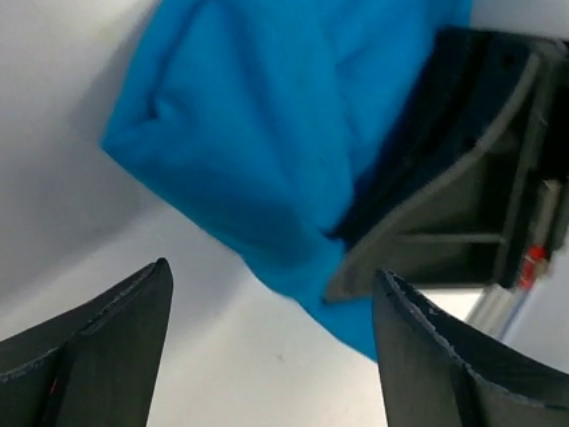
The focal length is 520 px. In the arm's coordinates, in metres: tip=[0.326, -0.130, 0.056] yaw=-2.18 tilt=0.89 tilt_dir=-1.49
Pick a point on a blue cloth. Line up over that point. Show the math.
Blue cloth: at (276, 66)
Where the gripper would land: (178, 230)
Gap right in the image ≈ 0.025 m
Gap up in the image ≈ 0.055 m
Image right, in the arm's axes = (cos(yaw), sin(yaw)) = (cos(-2.18), sin(-2.18)) = (-0.572, -0.820)
Image up, in the arm's axes = (-sin(yaw), cos(yaw)) = (0.820, -0.572)
Move = gap right × image right + gap up × image up = 0.025 × (-0.572, -0.820) + 0.055 × (0.820, -0.572) = (0.031, -0.052) m
New position = tip + move = (0.326, -0.130) + (0.031, -0.052) = (0.357, -0.182) m
Distance to move = √(0.031² + (-0.052)²) = 0.061 m
Lined up already (within 0.02 m)? 0.061 ≥ 0.02, so no
